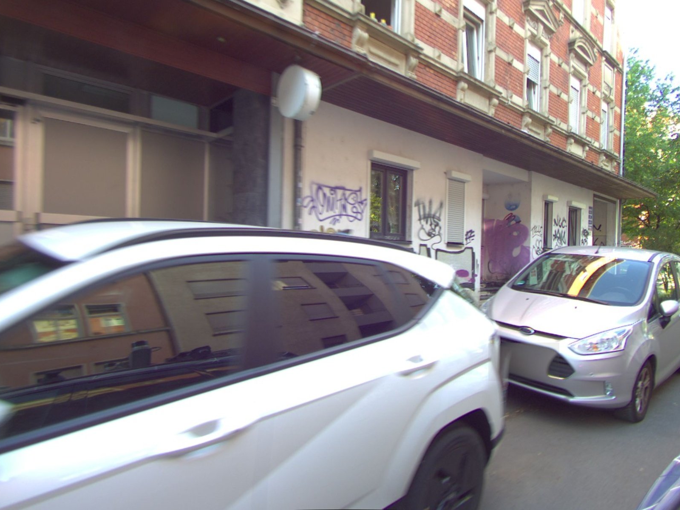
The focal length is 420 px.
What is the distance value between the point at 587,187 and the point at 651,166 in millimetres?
11703

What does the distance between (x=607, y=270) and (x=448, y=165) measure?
3475mm

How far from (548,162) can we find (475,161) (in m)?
2.46

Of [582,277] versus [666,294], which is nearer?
[666,294]

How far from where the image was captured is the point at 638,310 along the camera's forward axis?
3.97m

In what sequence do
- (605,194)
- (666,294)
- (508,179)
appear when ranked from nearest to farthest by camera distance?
(666,294), (508,179), (605,194)

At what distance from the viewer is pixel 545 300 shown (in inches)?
173

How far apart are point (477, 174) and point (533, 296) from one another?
16.5ft

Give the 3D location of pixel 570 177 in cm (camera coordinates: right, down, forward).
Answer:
(669, -217, 1209)

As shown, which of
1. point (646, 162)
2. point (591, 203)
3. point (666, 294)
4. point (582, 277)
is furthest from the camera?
point (646, 162)

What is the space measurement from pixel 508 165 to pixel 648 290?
6.45 m

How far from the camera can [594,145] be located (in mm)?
13635

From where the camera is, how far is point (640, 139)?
21122 mm

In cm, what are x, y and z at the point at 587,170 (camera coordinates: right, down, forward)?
(654, -215, 1095)

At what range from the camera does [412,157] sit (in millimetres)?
7502

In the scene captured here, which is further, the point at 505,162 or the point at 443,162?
the point at 505,162

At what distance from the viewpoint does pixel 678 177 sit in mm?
19111

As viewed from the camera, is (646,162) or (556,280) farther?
(646,162)

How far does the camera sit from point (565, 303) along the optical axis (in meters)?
4.26

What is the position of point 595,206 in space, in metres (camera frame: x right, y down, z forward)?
(8.57, -1.57, 13.92)

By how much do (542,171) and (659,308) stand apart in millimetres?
7693

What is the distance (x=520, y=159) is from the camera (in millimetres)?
9850

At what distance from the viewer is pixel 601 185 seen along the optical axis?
13420 millimetres
